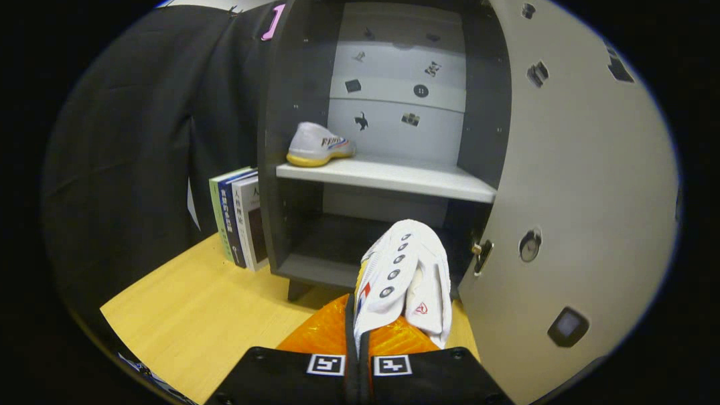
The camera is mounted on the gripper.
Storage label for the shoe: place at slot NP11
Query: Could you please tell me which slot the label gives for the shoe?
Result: The label gives slot NP11.
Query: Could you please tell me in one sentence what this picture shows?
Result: A gripper with orange fingers is at a white shoe in front of a small open cabinet, which has another white shoe on its shelf.
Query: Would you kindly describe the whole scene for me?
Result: A small dark cabinet with a white shelf stands on a light wooden surface, with its pale door open to the right and a white shoe on the shelf. In the foreground, an orange-fingered gripper is at another white shoe. Several books stand to the left of the cabinet, in front of black fabric.
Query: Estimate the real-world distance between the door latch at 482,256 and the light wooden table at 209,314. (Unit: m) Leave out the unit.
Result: 0.530
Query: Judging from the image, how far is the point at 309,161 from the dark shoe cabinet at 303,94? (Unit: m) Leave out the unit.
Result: 0.167
